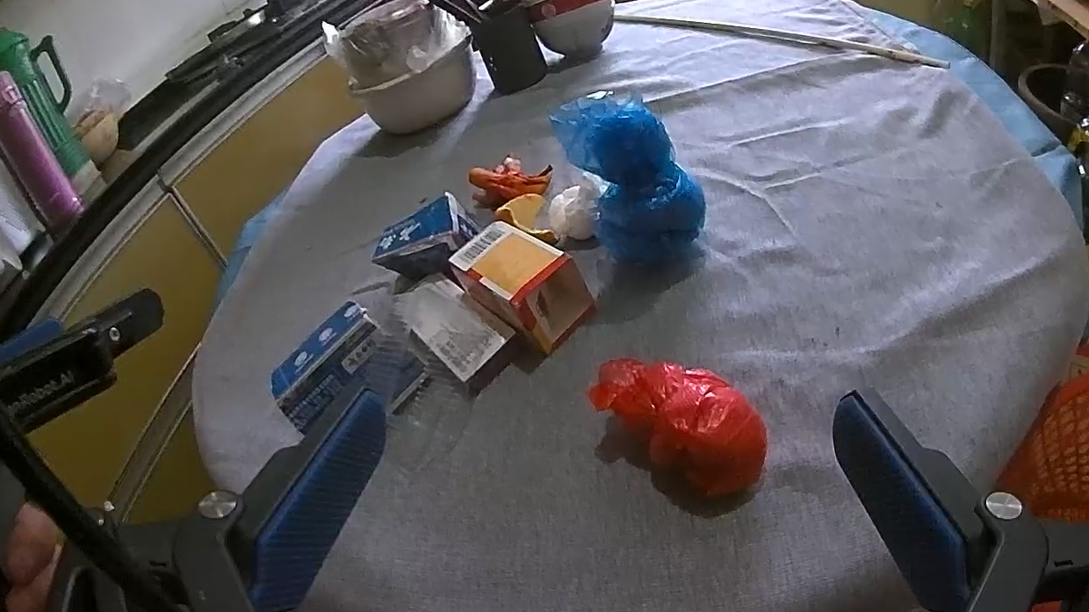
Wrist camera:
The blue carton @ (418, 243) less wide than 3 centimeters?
No
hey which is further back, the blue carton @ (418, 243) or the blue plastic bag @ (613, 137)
The blue carton is the farther one.
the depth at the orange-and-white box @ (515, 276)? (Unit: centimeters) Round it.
About 32 centimeters.
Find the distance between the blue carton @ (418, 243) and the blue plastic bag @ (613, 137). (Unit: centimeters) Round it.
Somewhere around 17 centimeters.
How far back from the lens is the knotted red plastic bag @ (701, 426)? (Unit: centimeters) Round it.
21 centimeters from the camera.
